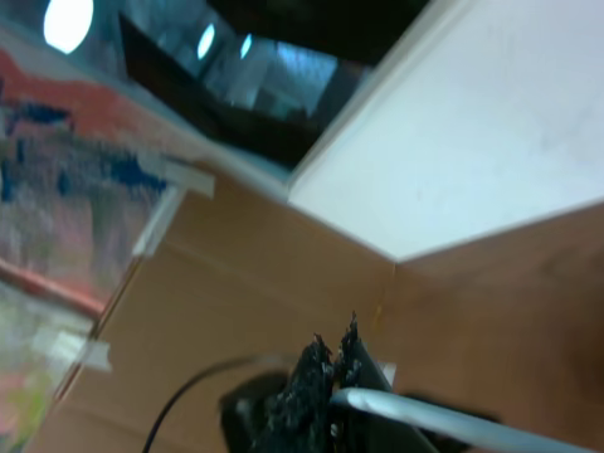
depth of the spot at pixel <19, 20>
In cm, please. 98.2 cm.
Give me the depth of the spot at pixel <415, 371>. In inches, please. 31.5 in.
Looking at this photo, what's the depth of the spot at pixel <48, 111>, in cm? 95.8 cm.
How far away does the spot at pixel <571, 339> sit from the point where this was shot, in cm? 51.7 cm.
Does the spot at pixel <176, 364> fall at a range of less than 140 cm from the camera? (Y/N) Y.
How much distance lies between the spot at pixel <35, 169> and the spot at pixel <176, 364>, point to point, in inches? 20.8 in.
